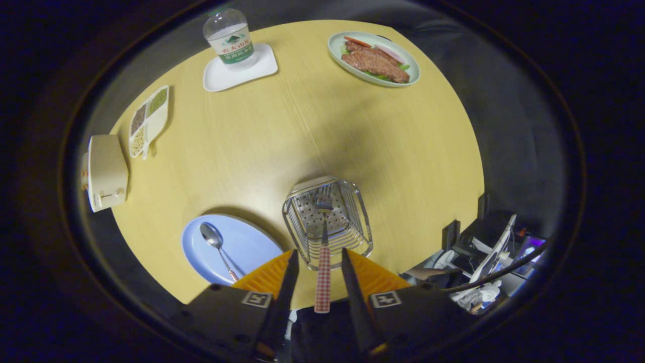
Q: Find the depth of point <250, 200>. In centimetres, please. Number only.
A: 23.2
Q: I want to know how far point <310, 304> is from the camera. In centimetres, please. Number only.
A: 27.3
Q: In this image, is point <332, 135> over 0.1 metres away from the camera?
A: yes
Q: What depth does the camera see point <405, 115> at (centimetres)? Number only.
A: 25.4
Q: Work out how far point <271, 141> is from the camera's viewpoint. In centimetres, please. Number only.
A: 22.7
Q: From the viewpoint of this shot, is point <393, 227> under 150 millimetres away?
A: no
